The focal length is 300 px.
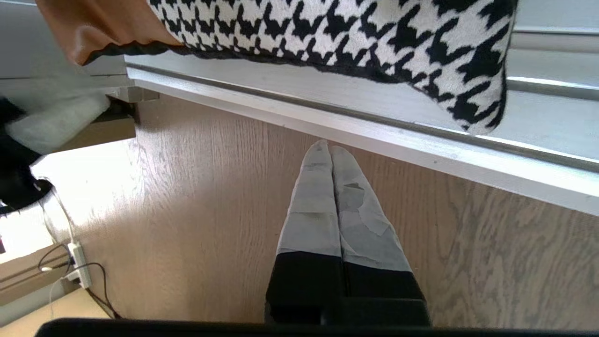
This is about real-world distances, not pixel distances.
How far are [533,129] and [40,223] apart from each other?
2.070 m

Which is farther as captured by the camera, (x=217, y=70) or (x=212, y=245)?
(x=212, y=245)

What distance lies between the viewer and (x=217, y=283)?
0.639m

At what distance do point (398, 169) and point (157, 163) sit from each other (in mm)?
517

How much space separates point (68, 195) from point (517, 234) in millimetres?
1369

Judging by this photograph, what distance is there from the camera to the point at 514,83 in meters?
0.185

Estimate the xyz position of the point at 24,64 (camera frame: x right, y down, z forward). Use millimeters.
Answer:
(-360, -136, 385)

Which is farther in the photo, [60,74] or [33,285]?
[33,285]

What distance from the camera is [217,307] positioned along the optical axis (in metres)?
0.672

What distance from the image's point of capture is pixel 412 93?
0.727 ft

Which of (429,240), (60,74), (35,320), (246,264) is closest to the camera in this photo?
(429,240)

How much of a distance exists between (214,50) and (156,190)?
1.785ft

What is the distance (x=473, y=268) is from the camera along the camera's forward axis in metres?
0.308

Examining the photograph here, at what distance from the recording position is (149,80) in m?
0.443

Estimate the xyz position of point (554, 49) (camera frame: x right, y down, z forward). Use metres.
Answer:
(0.143, -0.068, 0.169)

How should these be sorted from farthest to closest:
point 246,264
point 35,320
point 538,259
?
point 35,320, point 246,264, point 538,259

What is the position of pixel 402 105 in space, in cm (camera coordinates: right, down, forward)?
(7.7, -5.0, 23.1)

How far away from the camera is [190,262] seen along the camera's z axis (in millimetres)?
682

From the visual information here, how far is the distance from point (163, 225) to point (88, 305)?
3.188ft

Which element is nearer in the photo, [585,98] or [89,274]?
[585,98]

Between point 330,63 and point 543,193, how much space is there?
17.0 centimetres

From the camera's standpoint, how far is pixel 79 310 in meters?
1.281

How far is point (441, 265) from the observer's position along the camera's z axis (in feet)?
1.077
